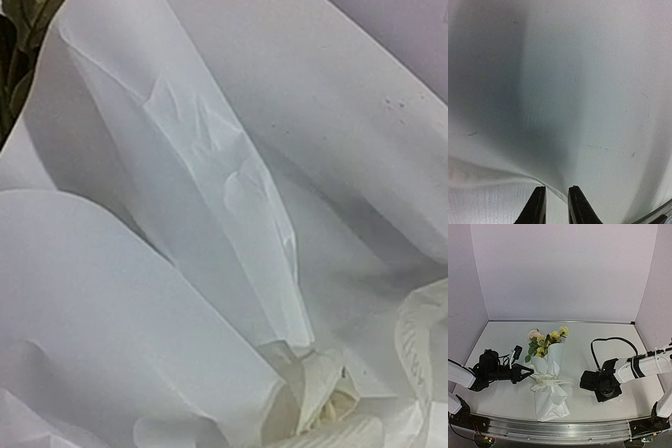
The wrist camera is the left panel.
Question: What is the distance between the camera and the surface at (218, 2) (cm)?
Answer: The camera is separated from the surface at (218, 2) by 51.7 cm.

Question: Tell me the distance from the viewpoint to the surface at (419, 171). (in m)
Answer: The surface at (419, 171) is at a depth of 0.480 m.

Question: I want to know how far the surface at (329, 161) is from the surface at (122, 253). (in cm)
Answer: A string stretched from the surface at (329, 161) to the surface at (122, 253) would measure 28.6 cm.

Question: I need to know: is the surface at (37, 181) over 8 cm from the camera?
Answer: yes

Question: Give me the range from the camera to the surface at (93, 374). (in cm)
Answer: From the lens, the surface at (93, 374) is about 14.2 cm away.

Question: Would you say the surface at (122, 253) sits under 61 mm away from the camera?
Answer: no

